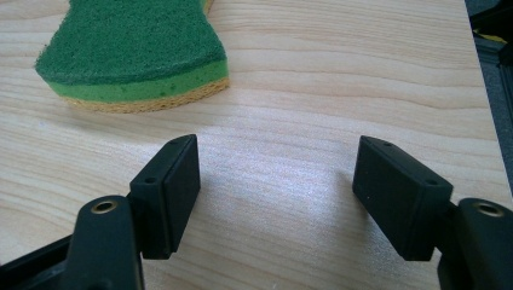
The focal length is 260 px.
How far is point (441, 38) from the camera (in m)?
0.151
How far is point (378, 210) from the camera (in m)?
0.081
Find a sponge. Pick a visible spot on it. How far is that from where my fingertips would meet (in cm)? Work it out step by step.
Where the fingertips would meet: pixel (276, 165), depth ~ 11.2 cm
Sponge: pixel (132, 58), depth ~ 10.4 cm
Ahead = object depth - fingertip depth = 10.4 - 11.2 = -0.8 cm
Right of the fingertips ~ -5.8 cm
Down from the fingertips ~ -4.3 cm
Total distance = sqrt(ahead**2 + right**2 + down**2) = sqrt((-0.8)**2 + (-5.8)**2 + (-4.3)**2) = 7.3 cm
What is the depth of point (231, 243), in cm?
9.8
